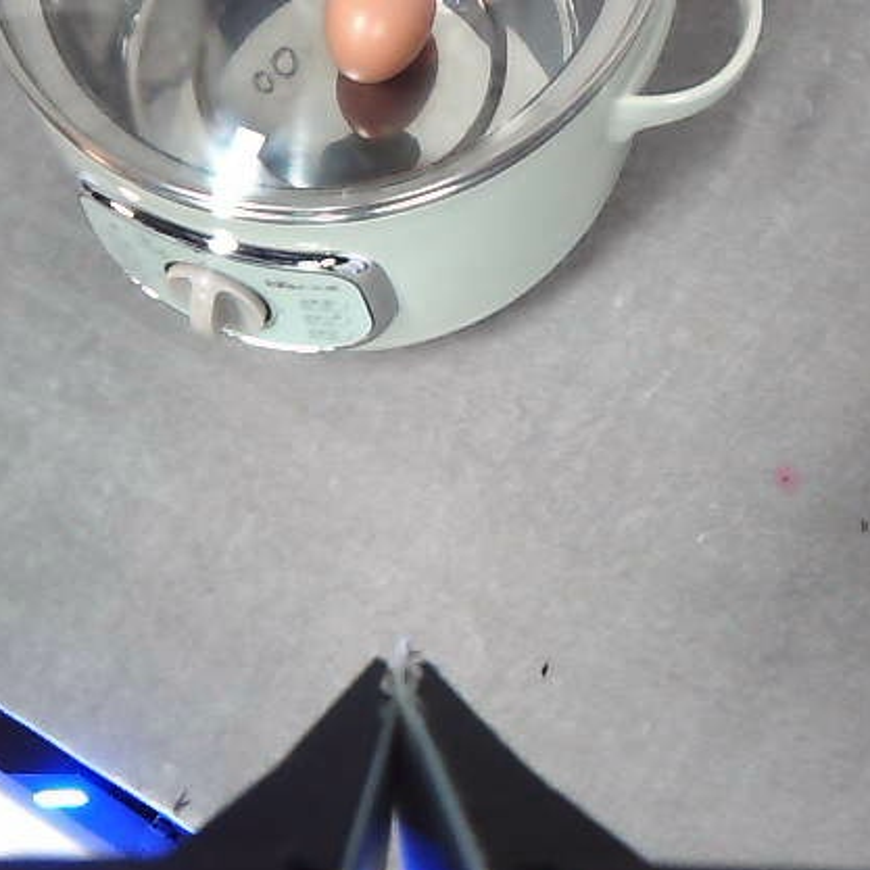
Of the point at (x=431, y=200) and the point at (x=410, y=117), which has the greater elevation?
The point at (x=431, y=200)
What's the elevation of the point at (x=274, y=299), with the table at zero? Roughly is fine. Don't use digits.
Nine centimetres
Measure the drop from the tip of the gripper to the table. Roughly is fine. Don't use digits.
Twenty-seven centimetres
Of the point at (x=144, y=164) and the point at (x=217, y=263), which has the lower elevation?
The point at (x=217, y=263)
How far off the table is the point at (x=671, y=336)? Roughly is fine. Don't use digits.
Zero centimetres
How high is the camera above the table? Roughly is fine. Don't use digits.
Forty-one centimetres
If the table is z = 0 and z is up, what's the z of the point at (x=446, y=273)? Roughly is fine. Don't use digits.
Eight centimetres
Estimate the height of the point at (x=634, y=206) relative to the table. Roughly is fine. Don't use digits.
Zero centimetres
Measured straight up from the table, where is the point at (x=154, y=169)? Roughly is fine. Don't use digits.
Thirteen centimetres
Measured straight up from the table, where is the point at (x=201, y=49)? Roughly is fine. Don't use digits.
Four centimetres
